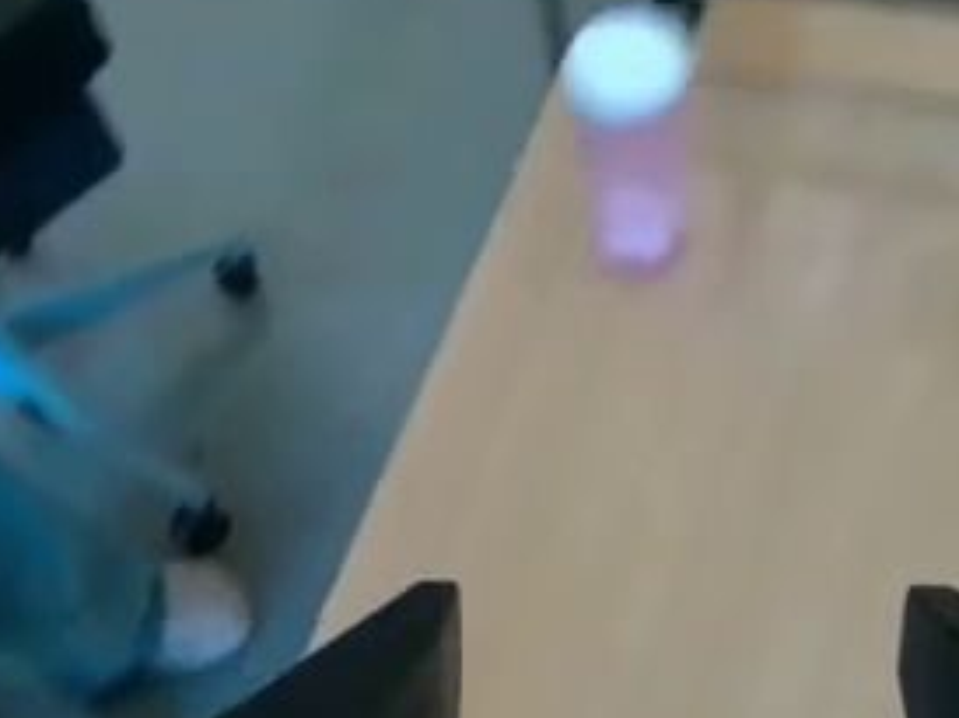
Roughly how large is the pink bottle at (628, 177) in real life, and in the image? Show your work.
True span ≈ 6.5 cm
Edges: (628, 8), (628, 271)
Span in pixels = 271 − 8 = 263 px
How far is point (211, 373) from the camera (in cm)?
149.6
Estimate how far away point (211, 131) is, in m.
1.756
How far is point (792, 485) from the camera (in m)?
0.256
